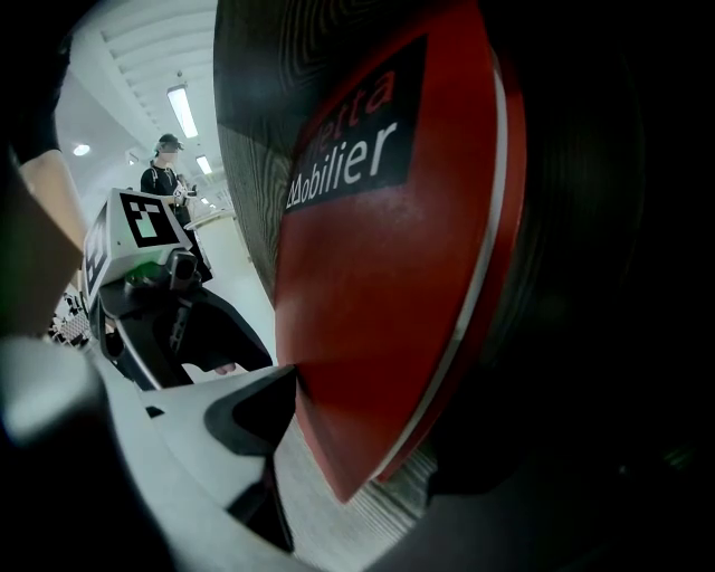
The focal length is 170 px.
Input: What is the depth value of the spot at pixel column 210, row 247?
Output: approximately 39.1 inches
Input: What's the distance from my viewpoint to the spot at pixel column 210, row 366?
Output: approximately 5.2 inches
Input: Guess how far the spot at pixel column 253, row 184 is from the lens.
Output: approximately 5.0 inches
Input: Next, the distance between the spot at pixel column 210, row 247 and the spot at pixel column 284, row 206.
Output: approximately 53.3 inches
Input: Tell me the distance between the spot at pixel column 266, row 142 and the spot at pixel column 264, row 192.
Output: approximately 1.9 inches
